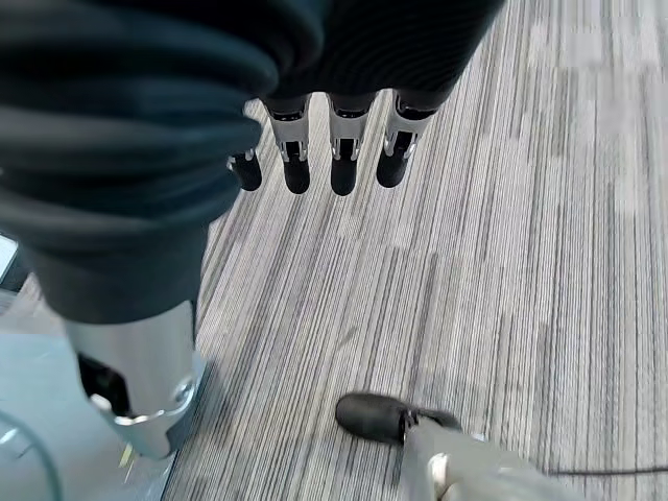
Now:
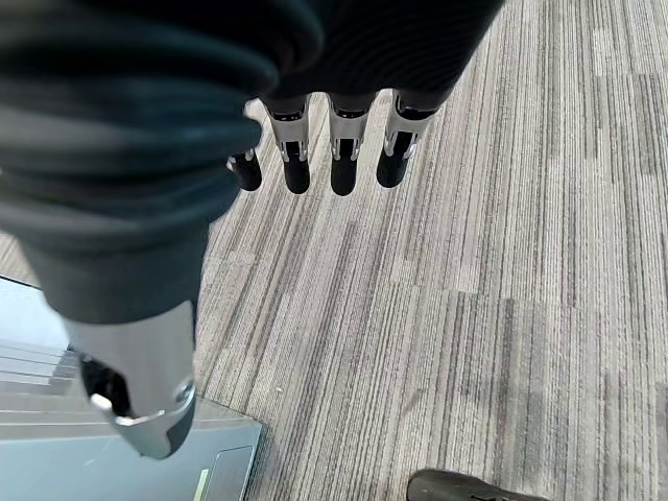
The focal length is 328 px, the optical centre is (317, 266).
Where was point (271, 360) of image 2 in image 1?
[219, 304]
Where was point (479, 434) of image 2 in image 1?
[399, 363]
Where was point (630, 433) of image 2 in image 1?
[516, 360]
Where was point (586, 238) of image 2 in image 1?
[500, 206]
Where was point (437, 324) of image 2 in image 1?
[374, 273]
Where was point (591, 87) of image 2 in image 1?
[523, 75]
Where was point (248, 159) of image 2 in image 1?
on the gripper
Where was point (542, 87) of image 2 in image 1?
[483, 70]
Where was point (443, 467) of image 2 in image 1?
[367, 389]
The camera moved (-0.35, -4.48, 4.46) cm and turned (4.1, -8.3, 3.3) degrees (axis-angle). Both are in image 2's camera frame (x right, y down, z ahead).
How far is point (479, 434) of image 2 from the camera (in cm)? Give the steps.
Same point in image 1: (399, 363)
Lens distortion: small
Corrected for the turn = (399, 363) rotated by (-4.1, 8.3, -3.3) degrees = (461, 388)
Disparity in y = 388 - 434 = -46 px
Pixels from centre = 388 - 266 = 122 px
Depth = (focal length × move down - pixels from centre × move ahead) / disparity = (328 × (-4.48) - 122 × 4.46) / (-46) = (-1469.44 - 544.12) / (-46) = -2013.56 / (-46) = 43.8 cm
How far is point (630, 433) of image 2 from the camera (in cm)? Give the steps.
Same point in image 1: (516, 360)
Lens distortion: small
Corrected for the turn = (516, 360) rotated by (-4.1, 8.3, -3.3) degrees = (601, 383)
Disparity in y = 383 - 433 = -50 px
Pixels from centre = 383 - 266 = 117 px
Depth = (focal length × move down - pixels from centre × move ahead) / disparity = (328 × (-4.48) - 117 × 4.46) / (-50) = (-1469.44 - 521.82) / (-50) = -1991.26 / (-50) = 39.8 cm
